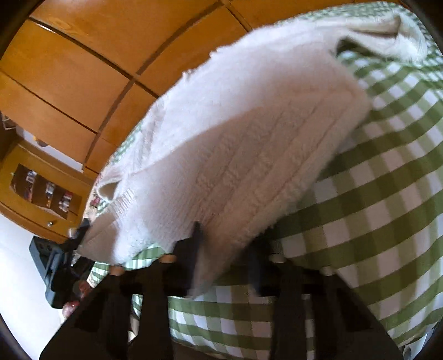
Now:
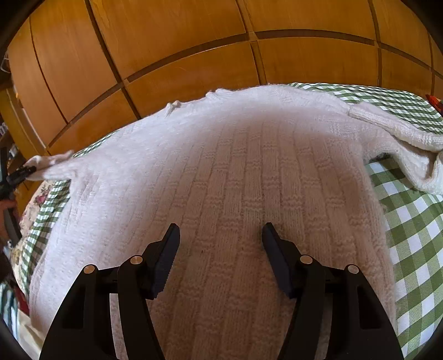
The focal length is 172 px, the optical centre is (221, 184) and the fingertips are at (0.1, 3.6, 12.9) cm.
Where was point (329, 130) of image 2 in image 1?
[301, 44]
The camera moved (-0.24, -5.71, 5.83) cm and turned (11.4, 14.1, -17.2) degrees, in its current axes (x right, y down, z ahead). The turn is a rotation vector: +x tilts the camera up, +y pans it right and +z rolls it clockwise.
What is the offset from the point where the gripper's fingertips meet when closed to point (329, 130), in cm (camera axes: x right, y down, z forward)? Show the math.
Same point in image 1: (301, 44)
Lens distortion: too large to triangulate
Depth by eye ≈ 15.1 cm
Right of the camera ≈ 11.6 cm
Down from the camera ≈ -5.8 cm
Offset = (right, down, depth) - fingertips = (11.6, -5.8, 15.1) - (0.1, 3.6, 12.9) = (11.5, -9.4, 2.2) cm
Would closing now pinch that exact spot? no
